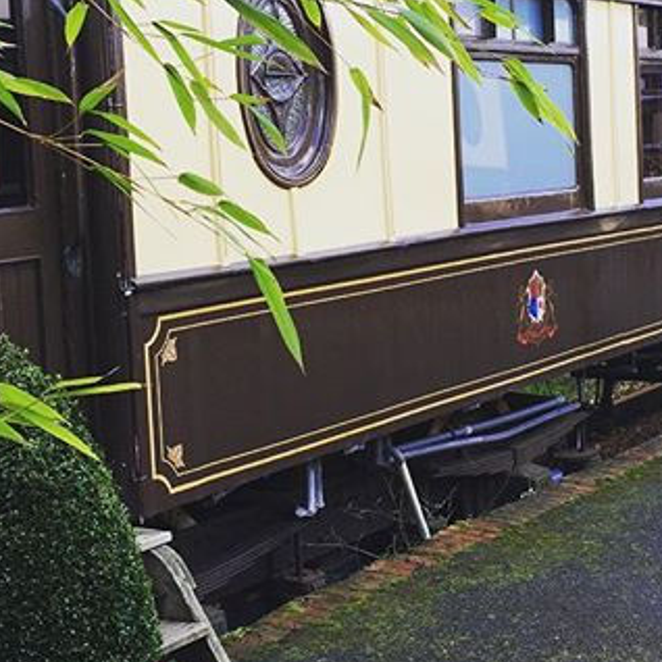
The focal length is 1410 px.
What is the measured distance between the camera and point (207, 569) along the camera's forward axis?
17.0ft

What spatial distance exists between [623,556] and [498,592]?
0.66m

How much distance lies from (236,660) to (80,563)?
63.5 inches

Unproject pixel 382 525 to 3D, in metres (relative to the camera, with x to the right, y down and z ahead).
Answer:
(0.22, 0.84, 6.15)

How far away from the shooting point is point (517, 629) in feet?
16.3

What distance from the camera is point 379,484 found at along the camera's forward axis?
609cm

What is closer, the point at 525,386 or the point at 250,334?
the point at 250,334

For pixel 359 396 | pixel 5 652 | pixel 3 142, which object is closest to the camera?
pixel 5 652

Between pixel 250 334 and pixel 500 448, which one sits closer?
pixel 250 334

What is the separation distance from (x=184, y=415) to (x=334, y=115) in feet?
4.41

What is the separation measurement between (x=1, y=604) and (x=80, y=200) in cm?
151

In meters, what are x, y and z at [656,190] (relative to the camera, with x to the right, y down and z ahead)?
(1.77, -0.76, 7.61)

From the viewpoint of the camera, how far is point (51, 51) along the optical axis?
4262 mm

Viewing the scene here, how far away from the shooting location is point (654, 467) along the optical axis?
7240mm

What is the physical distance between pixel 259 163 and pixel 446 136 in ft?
4.16

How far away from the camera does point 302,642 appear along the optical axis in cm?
493

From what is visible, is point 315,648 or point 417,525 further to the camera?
point 417,525

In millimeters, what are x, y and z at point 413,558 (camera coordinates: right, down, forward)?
(337, 928, 5812)

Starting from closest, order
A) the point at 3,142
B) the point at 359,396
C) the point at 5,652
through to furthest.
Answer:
the point at 5,652, the point at 3,142, the point at 359,396

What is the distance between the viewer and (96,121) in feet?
14.4

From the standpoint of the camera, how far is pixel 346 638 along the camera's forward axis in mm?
4943

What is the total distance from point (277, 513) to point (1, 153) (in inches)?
77.5

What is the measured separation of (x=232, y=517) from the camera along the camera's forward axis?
210 inches
